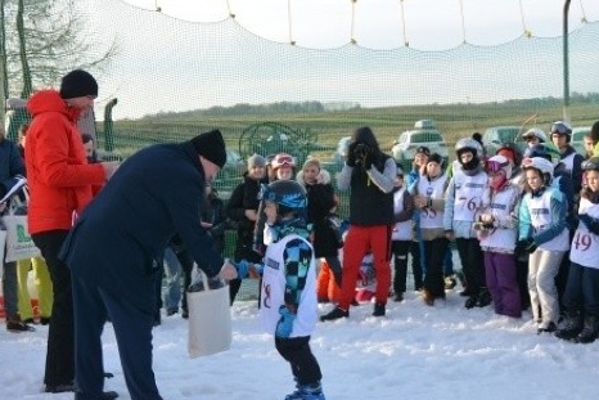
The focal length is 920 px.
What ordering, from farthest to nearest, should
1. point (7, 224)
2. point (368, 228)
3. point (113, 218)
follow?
point (368, 228) > point (7, 224) > point (113, 218)

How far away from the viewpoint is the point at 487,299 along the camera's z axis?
9719 millimetres

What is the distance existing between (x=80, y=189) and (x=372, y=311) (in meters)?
4.32

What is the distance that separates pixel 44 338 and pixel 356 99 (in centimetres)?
530

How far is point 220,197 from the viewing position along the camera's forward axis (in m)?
10.8

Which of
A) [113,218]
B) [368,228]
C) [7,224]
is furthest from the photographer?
[368,228]

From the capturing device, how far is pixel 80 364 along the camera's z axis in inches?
230

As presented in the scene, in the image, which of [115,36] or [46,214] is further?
[115,36]

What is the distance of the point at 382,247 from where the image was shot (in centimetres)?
947

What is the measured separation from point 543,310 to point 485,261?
3.43 feet

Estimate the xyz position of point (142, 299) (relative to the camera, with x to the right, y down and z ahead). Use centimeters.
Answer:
(-94, 59, 552)

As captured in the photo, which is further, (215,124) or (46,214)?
(215,124)

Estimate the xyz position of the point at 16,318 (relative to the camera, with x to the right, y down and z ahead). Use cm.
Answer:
(-257, 107, 837)

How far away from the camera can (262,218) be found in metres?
6.42

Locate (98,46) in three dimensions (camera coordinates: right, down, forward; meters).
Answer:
(-2.39, -1.82, 11.03)

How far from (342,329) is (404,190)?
7.02ft

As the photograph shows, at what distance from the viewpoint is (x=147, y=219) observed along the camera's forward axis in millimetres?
5440

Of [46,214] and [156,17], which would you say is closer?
[46,214]

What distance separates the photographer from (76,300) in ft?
18.8

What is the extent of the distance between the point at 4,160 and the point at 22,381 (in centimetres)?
260

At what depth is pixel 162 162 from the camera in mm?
5429

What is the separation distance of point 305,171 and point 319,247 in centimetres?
81

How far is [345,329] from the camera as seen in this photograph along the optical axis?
8776 millimetres
